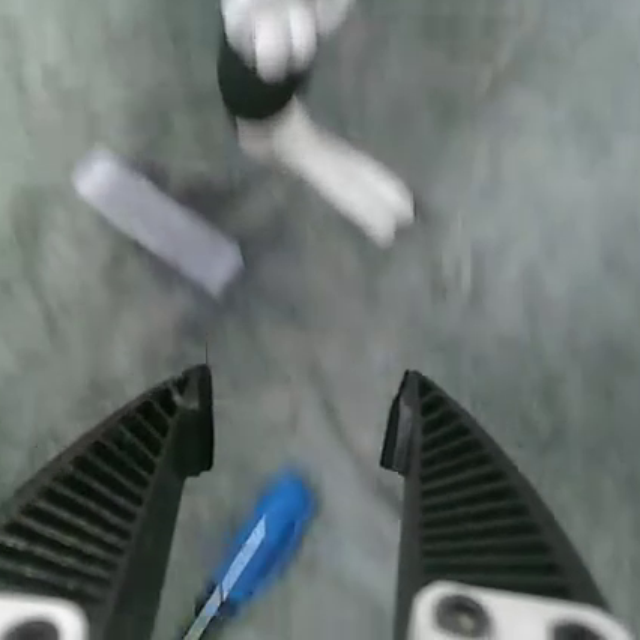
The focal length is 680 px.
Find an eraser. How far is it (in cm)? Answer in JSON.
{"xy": [156, 224], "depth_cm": 22.0}
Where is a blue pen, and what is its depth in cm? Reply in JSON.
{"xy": [254, 555], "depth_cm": 20.3}
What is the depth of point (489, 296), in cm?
21.9
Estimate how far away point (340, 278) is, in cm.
22.5
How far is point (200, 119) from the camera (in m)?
0.240
